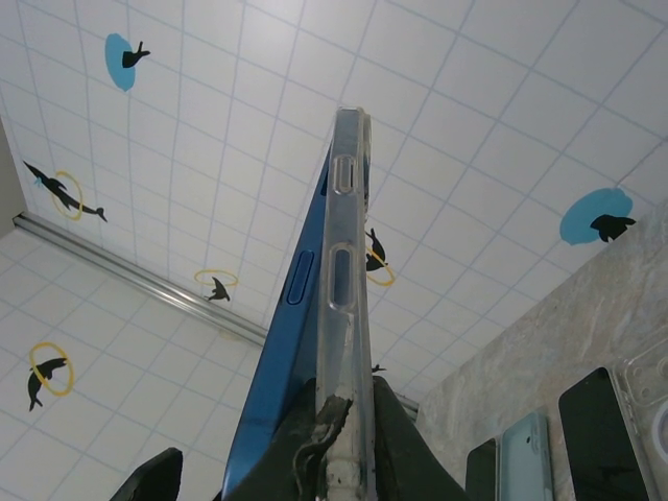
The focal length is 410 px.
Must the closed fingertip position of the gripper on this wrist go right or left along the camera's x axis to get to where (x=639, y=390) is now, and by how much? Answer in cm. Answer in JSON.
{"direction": "right", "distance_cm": 25.9}

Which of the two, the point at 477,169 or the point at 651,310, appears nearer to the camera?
the point at 651,310

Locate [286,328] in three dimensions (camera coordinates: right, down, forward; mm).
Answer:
(-12, 18, 98)

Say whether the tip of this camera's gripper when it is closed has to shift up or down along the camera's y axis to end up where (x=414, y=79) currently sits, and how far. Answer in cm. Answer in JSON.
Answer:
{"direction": "up", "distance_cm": 22.8}

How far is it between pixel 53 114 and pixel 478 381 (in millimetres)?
820

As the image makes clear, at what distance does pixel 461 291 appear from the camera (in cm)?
63.9

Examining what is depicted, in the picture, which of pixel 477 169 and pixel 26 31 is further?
pixel 26 31

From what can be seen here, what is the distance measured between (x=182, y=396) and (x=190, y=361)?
2.78 inches

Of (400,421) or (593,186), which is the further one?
(593,186)

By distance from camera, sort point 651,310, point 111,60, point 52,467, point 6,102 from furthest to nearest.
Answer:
1. point 6,102
2. point 52,467
3. point 111,60
4. point 651,310

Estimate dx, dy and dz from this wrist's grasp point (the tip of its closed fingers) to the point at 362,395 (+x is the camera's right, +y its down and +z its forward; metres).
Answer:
(0.003, -0.006, -0.012)

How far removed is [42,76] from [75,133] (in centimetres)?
9.2

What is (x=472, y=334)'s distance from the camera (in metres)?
0.692

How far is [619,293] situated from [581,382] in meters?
0.104

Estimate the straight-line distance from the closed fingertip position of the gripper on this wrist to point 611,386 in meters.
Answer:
0.378

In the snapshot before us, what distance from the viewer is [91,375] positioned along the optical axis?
74.3cm

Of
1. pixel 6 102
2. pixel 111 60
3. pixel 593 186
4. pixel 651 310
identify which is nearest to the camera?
pixel 651 310

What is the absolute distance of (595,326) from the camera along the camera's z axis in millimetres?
440

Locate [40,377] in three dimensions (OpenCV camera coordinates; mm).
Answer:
(-527, 223, 714)

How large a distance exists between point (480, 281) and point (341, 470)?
0.578 meters

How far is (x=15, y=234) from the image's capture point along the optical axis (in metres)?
0.860

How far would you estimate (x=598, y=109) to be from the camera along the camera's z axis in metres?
0.417

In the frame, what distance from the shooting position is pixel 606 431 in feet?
1.146

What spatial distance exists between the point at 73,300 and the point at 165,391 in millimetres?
272

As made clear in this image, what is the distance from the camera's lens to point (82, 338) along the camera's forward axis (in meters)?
0.777

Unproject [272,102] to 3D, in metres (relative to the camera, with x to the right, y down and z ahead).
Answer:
(-0.085, -0.194, 0.534)

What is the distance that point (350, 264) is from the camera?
10.2cm
